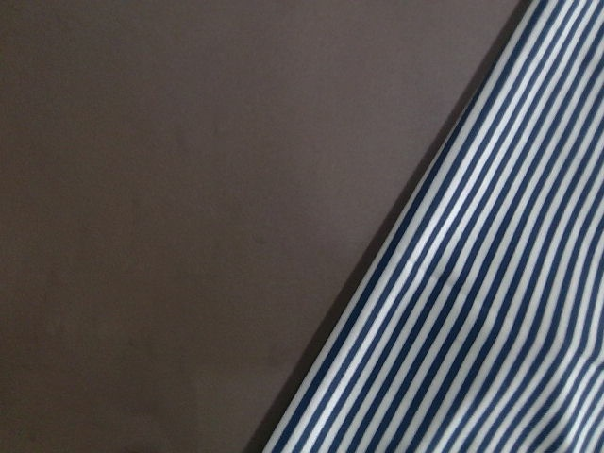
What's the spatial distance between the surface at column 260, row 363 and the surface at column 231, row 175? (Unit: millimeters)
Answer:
72
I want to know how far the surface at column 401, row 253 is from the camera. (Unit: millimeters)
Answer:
172
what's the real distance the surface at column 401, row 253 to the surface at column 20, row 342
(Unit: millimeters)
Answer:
144
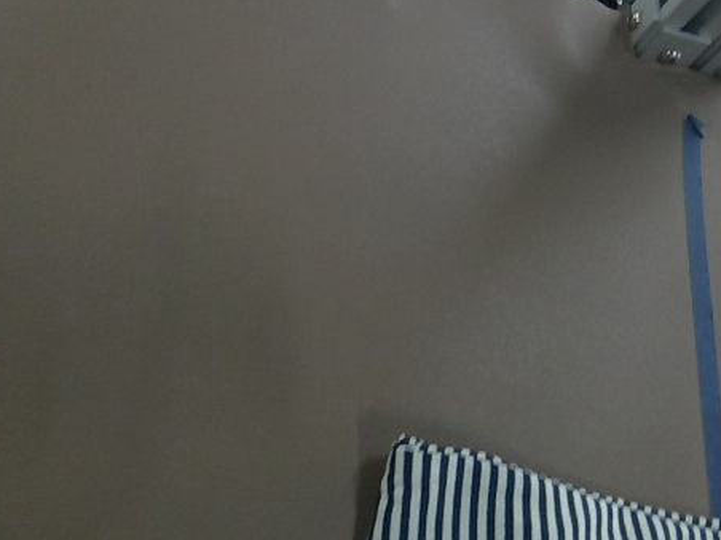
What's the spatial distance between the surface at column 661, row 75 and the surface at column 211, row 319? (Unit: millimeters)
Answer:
261
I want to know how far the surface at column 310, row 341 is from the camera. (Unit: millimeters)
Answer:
285
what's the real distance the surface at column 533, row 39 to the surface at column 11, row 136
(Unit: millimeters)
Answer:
244
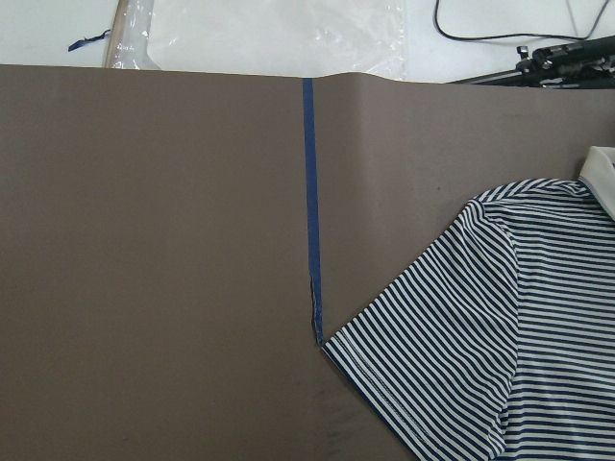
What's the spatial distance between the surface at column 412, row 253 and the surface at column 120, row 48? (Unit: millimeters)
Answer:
419
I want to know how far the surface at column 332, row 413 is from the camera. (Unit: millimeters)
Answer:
352
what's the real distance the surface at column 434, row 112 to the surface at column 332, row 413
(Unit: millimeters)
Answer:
299
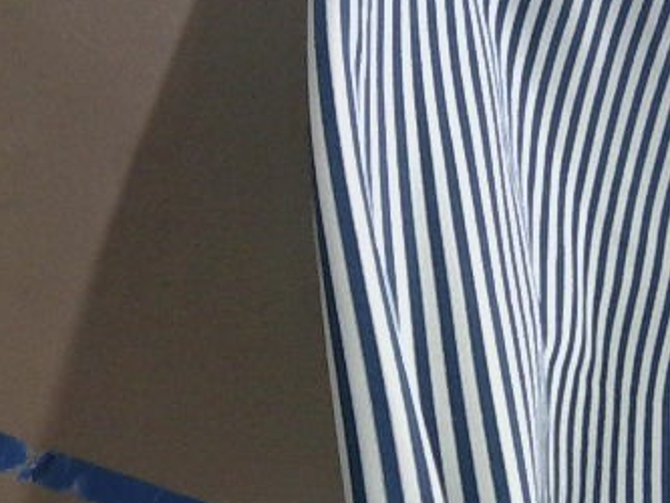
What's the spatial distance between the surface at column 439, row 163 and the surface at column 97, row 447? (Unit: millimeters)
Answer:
124
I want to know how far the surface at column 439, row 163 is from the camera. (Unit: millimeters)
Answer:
221
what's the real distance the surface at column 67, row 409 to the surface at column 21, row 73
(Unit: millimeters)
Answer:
92
